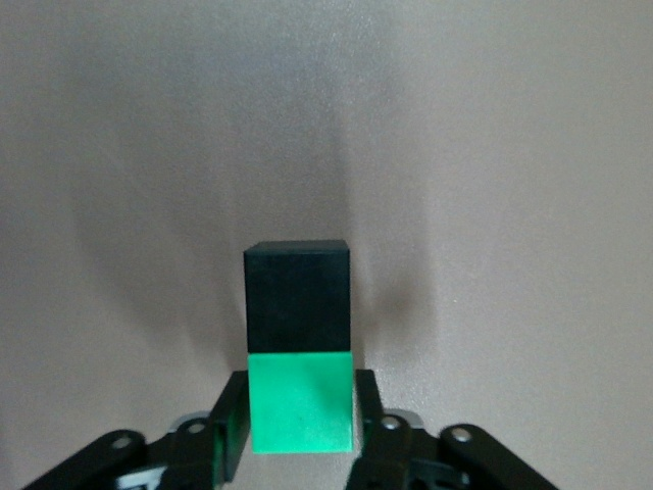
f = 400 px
farther from viewpoint pixel [57, 311] vs the black cube = pixel [57, 311]
viewer distance to the green cube (centimeters) = 13.1
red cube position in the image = no red cube in this image
camera depth of pixel [581, 206] (centimeters) = 16.2
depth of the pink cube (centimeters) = can't see any pink cube
